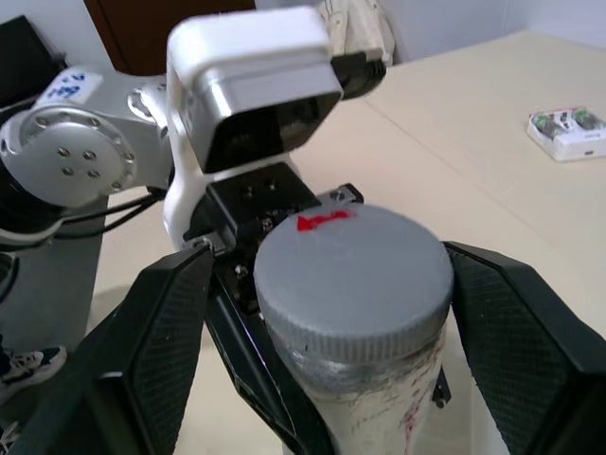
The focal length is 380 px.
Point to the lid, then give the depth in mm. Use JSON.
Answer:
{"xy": [351, 275], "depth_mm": 84}

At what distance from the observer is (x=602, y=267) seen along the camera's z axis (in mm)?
282

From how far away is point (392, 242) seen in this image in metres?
0.093

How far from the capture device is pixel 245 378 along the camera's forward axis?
107mm

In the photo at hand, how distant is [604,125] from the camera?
39.5 centimetres

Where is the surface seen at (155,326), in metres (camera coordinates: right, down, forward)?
(-0.024, 0.017, 0.064)

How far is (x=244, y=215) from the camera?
0.426 ft

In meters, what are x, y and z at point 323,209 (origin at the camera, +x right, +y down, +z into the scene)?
(0.007, -0.005, 0.107)

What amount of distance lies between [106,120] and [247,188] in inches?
3.49

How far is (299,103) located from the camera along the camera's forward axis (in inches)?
4.05

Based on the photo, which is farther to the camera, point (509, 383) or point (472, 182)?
point (472, 182)

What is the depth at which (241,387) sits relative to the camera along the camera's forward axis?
0.109 metres

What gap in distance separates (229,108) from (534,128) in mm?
450

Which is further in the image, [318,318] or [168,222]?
[168,222]

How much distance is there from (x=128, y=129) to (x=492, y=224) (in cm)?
30.6

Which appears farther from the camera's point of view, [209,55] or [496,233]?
[496,233]

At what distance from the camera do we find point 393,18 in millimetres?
1093

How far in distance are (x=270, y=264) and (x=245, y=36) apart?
0.193 feet
